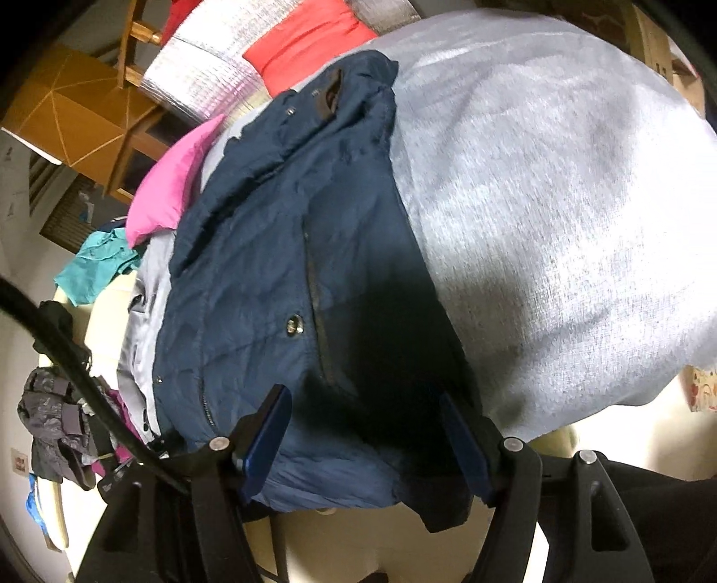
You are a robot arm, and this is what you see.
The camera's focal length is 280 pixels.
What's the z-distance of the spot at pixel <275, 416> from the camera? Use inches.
3.7 inches.
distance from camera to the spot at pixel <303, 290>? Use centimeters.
16.2 centimeters.
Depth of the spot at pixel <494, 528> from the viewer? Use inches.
1.7 inches.
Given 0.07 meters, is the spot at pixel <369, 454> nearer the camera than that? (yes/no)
No.
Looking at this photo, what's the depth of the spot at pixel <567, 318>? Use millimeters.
80 millimeters.
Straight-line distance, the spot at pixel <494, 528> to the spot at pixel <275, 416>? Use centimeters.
8.2 centimeters.
